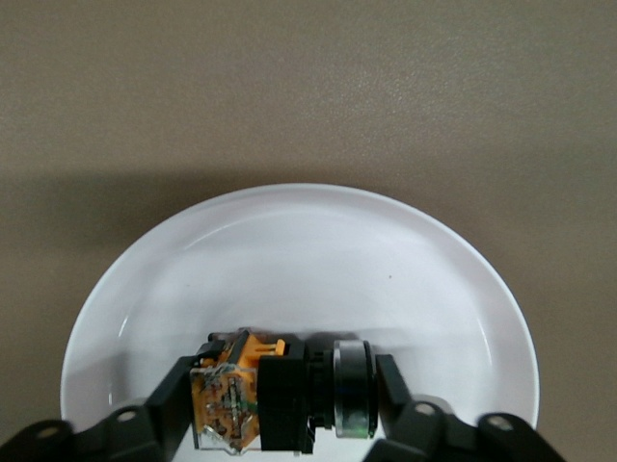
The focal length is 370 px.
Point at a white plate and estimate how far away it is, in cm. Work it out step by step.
Location: (303, 259)
Opposite edges: (83, 307), (516, 303)
Size in pixels = sqrt((516 - 83)^2 + (307 - 303)^2) = 433 px
True size ≈ 15.9 cm
Depth = focal length * true size / size in pixels = 370 * 15.9 / 433 = 13.6 cm
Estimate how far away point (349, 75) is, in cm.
13.8
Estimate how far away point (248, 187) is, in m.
0.15
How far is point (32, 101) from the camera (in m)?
0.14
